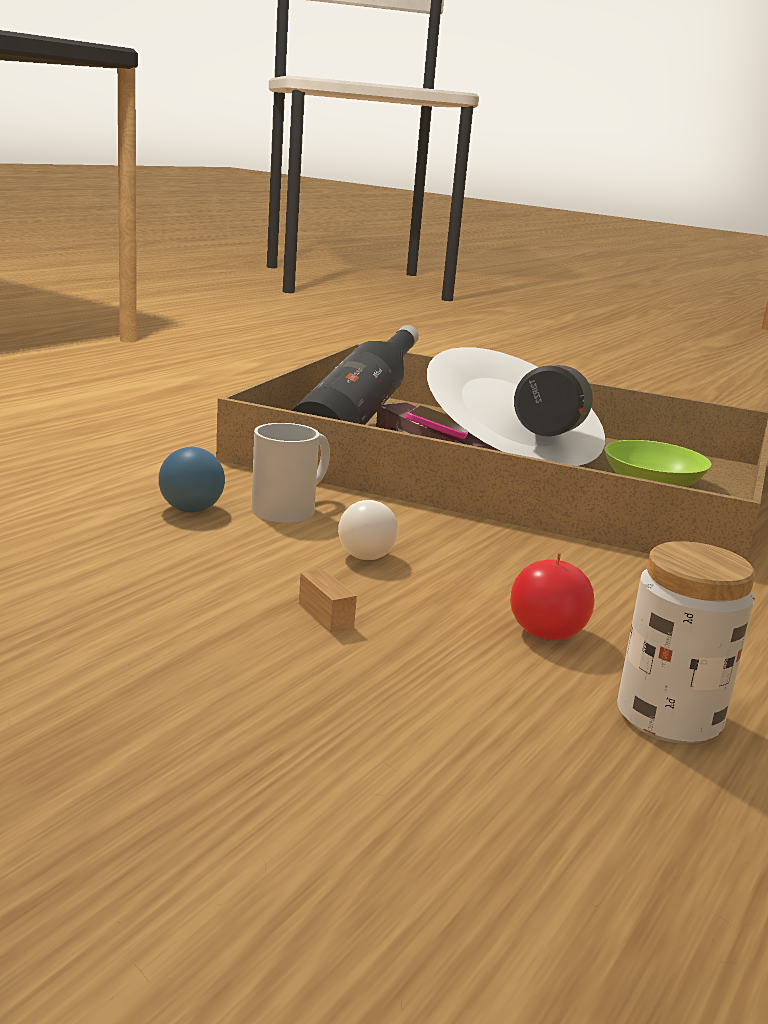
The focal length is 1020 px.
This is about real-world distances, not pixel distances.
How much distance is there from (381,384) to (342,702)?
625 mm

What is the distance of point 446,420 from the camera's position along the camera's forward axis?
4.061 ft

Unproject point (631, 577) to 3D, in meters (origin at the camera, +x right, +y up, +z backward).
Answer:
(0.238, -0.063, -0.984)

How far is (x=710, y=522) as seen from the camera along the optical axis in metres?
1.012

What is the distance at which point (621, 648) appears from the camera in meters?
0.845

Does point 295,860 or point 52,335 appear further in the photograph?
point 52,335

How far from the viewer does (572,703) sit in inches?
29.80

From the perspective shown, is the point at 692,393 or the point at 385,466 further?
the point at 692,393

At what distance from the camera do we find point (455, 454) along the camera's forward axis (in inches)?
42.95

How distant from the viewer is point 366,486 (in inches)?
44.99

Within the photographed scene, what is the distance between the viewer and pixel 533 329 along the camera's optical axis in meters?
2.177

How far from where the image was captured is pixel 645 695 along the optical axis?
0.713m

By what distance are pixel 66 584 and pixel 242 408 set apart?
1.205ft

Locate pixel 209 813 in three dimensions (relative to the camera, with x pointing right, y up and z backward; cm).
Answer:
(-10.3, -17.8, -60.5)

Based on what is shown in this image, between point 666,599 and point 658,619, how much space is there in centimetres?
1.6

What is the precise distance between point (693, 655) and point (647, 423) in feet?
2.489

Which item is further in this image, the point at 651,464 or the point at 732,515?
the point at 651,464
